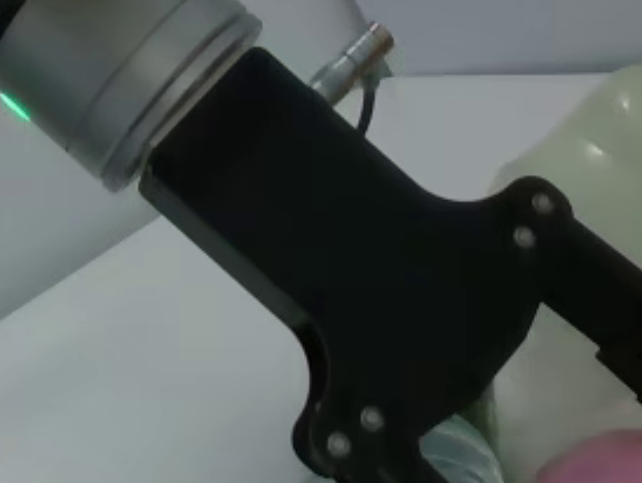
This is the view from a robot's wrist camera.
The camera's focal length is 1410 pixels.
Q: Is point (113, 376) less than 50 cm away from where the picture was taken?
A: No.
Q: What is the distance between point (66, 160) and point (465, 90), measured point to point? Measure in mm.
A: ~251 mm.
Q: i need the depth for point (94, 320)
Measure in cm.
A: ~77.8 cm.
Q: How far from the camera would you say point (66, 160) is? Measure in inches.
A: ~34.9 in.
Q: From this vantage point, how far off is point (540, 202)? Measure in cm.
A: ~34.4 cm.
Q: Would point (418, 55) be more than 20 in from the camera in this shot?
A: Yes.
